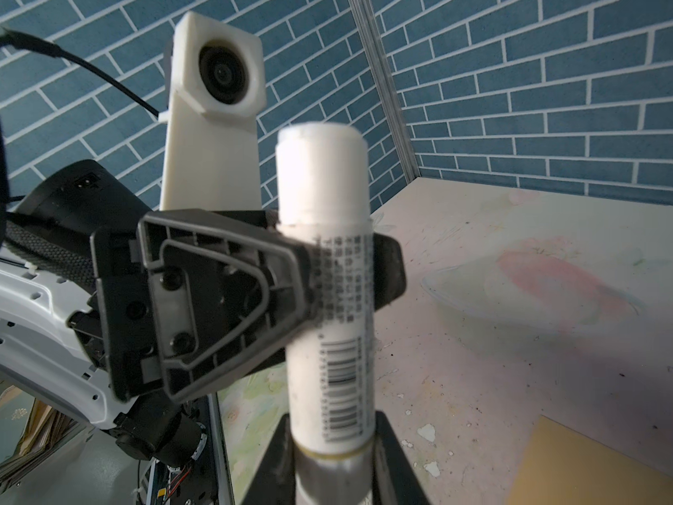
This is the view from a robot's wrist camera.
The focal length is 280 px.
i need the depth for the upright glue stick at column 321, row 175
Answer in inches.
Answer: Looks like 2.4 inches.
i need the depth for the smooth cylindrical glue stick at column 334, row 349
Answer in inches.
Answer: Looks like 2.6 inches.
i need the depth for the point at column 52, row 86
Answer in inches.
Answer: Looks like 19.3 inches.
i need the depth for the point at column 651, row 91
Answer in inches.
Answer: Looks like 15.6 inches.
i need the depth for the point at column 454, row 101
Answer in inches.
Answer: Looks like 25.5 inches.
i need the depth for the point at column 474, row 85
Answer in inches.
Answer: Looks like 23.2 inches.
